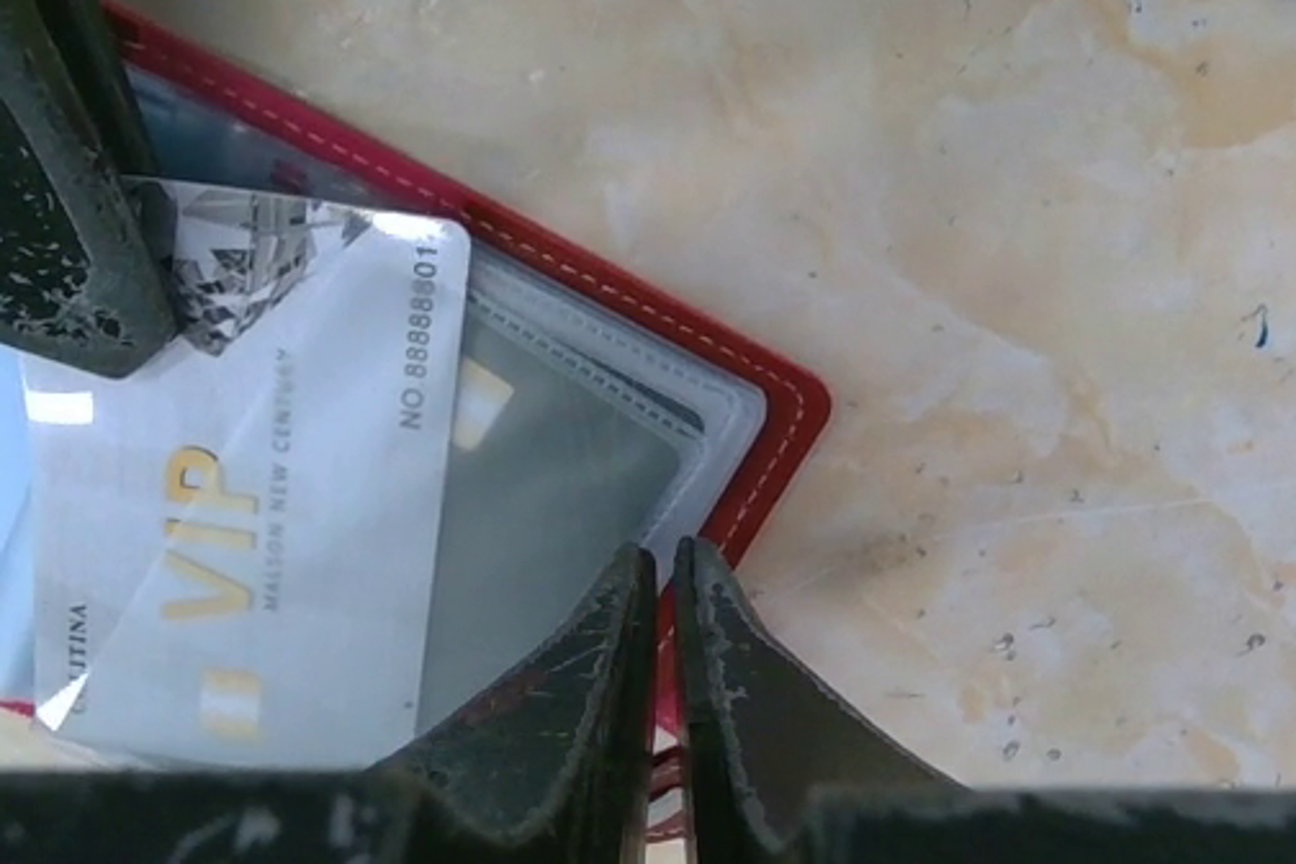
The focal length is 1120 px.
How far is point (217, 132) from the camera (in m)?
0.139
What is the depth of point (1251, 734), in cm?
18.6
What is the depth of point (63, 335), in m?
0.121
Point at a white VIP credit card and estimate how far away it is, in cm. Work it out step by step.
Location: (235, 469)
Endpoints: (34, 454), (439, 504)
Size in pixels = sqrt((439 - 34)^2 + (504 - 454)^2) = 408 px
Physical size: about 5.2 cm
Distance from the camera = focal length * physical size / size in pixels = 1120 * 5.2 / 408 = 14.3 cm
